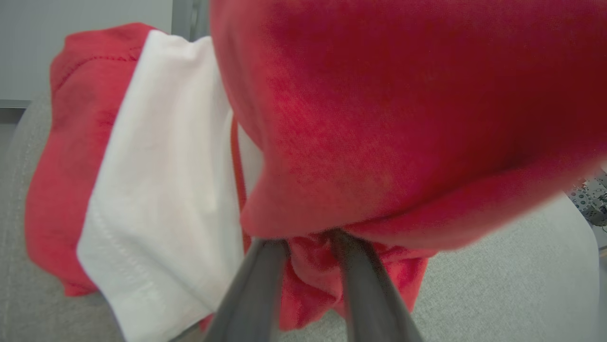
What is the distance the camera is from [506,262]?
23.3cm

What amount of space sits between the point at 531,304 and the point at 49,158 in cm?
38.1

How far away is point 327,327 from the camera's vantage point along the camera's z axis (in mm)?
127

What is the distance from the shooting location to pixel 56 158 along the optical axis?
102mm

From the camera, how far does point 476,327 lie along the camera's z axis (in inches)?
6.60

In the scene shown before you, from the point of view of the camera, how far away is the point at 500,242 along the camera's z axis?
0.25 metres

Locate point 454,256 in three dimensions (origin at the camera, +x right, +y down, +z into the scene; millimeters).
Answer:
(134, 77, 203)

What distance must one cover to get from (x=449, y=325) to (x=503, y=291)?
92mm

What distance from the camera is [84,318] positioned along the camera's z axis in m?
0.10

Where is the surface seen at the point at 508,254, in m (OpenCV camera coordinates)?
(0.223, 0.091, 0.244)

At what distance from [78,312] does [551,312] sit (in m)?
0.38

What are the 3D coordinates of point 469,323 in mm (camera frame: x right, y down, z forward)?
(123, 114, 167)

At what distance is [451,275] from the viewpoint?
0.19 m

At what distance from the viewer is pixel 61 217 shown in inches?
3.66

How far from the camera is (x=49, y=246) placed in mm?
90

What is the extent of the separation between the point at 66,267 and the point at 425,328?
197 mm
